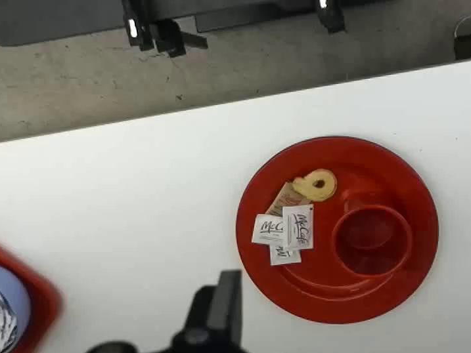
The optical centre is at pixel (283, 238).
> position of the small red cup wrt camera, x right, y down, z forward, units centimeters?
(12.0, 0.4, 62.9)
